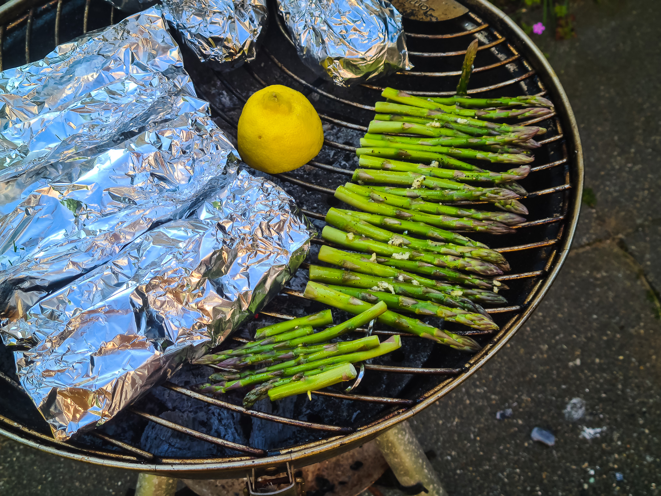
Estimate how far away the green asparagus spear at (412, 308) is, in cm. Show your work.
Edge pixels: (328, 284), (498, 326)
Real size ≈ 13.0 cm
Size in pixels = sqrt((498 - 328)^2 + (326 - 284)^2) = 175 px
Focal length ≈ 490 px
Distance from the camera = focal length * real size / size in pixels = 490 * 13.0 / 175 = 36.4 cm
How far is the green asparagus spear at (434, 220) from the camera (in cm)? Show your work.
Edge pixels: (338, 188), (513, 233)
Real size ≈ 14.4 cm
Size in pixels = sqrt((513 - 338)^2 + (233 - 188)^2) = 181 px
Distance from the camera = focal length * real size / size in pixels = 490 * 14.4 / 181 = 39.0 cm
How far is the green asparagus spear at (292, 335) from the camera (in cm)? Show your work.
Edge pixels: (206, 363), (384, 302)
Real size ≈ 13.7 cm
Size in pixels = sqrt((384 - 206)^2 + (363 - 302)^2) = 188 px
Distance from the camera = focal length * real size / size in pixels = 490 * 13.7 / 188 = 35.7 cm
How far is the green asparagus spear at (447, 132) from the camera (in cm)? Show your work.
Edge pixels: (367, 130), (533, 136)
Real size ≈ 14.0 cm
Size in pixels = sqrt((533 - 367)^2 + (136 - 130)^2) = 166 px
Distance from the camera = focal length * real size / size in pixels = 490 * 14.0 / 166 = 41.3 cm
